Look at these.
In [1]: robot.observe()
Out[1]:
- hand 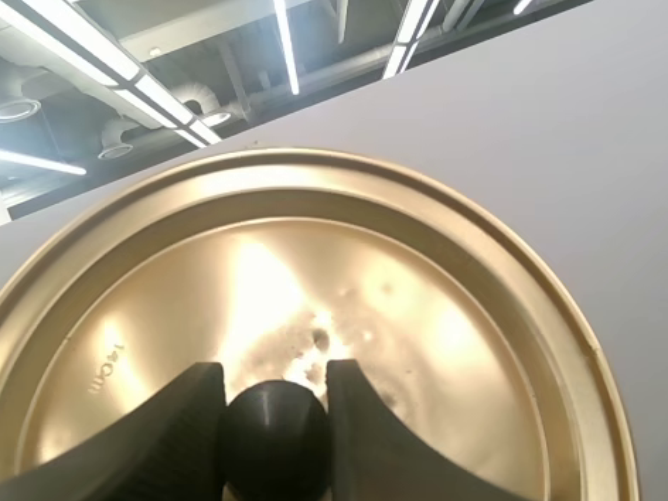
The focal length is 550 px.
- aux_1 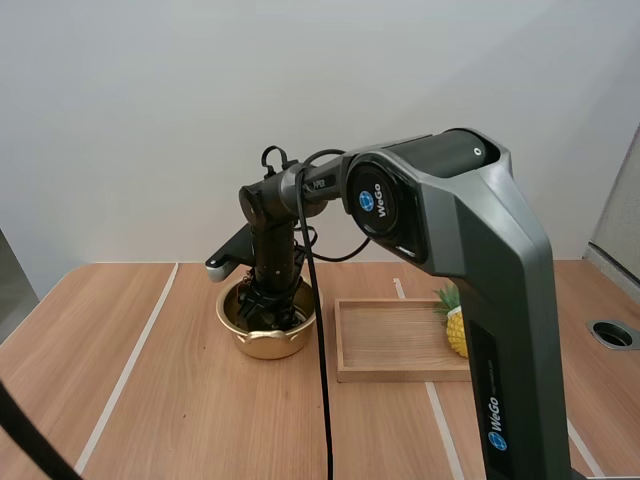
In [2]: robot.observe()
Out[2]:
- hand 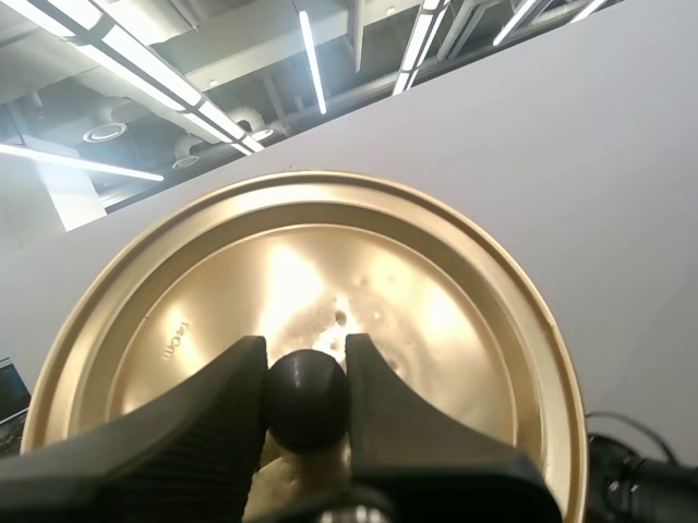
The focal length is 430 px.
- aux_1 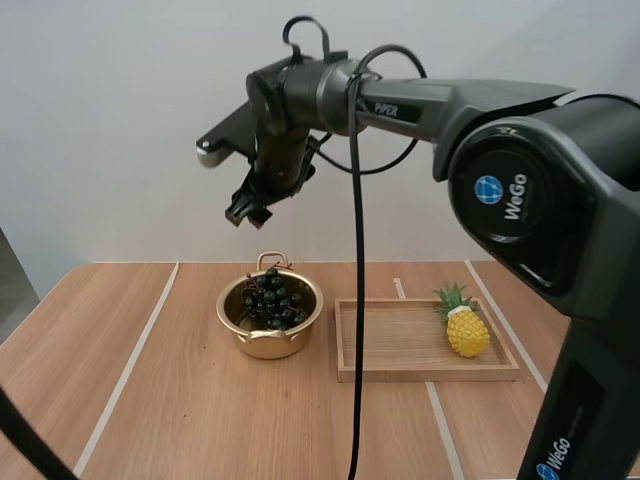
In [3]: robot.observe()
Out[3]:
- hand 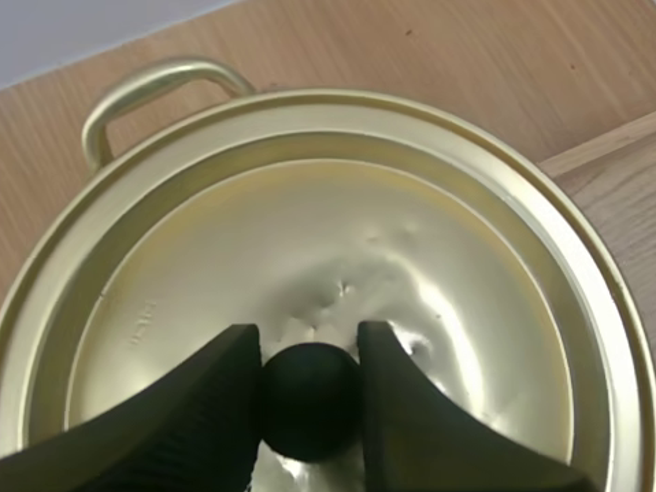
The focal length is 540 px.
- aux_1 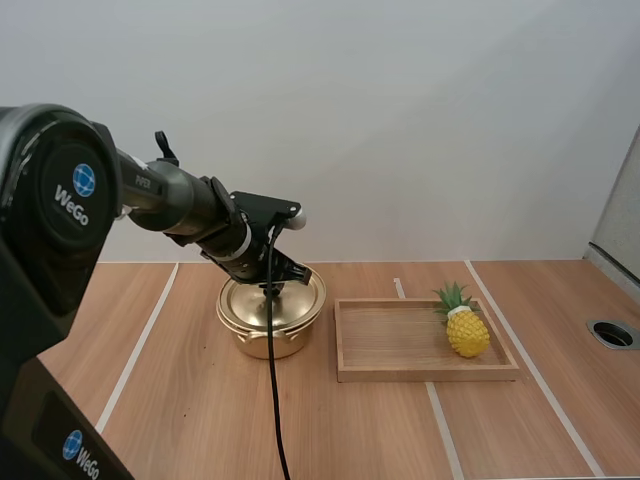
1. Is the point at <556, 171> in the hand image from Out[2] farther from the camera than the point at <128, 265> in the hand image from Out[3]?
Yep
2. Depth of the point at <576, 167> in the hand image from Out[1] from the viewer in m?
0.58
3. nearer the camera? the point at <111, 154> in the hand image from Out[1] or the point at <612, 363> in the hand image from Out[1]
point at <612, 363> in the hand image from Out[1]
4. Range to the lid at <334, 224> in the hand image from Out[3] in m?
0.15
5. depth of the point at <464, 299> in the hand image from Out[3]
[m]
0.14
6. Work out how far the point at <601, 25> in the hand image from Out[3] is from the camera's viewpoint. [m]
0.25
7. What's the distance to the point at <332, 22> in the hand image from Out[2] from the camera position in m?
3.36
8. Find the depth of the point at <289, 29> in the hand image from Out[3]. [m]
0.26
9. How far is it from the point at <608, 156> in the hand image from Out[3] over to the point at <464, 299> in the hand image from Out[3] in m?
0.12
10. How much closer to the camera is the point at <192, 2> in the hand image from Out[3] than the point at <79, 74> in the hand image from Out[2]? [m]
2.44
